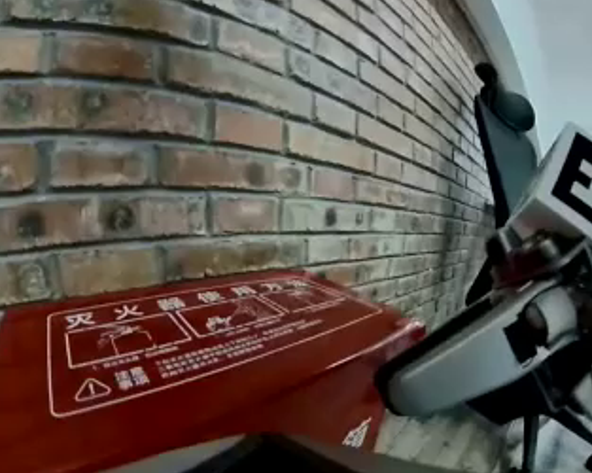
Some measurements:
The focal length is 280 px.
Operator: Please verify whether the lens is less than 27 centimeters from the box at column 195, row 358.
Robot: yes
